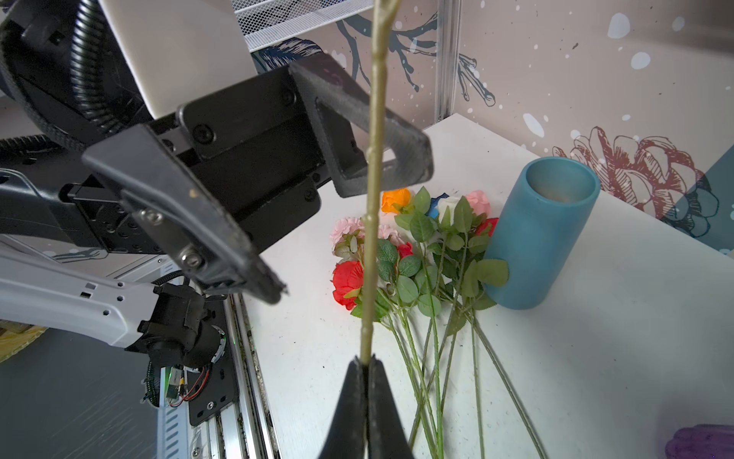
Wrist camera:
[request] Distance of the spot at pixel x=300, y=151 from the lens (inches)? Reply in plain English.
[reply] The z-distance from the camera to the spot at pixel x=300, y=151 is 5.5 in.
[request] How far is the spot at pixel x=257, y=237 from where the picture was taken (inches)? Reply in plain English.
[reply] From where the picture was taken, the spot at pixel x=257, y=237 is about 5.1 in away.
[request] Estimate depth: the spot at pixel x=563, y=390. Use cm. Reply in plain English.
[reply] The spot at pixel x=563, y=390 appears at a camera distance of 33.5 cm.
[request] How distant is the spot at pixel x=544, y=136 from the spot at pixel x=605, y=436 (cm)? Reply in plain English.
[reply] Between the spot at pixel x=605, y=436 and the spot at pixel x=544, y=136, the distance is 52.5 cm.
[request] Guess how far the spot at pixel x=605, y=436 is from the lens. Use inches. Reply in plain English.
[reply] Measured from the camera, the spot at pixel x=605, y=436 is 11.9 in away.
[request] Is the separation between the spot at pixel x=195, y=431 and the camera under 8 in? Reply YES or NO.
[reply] NO
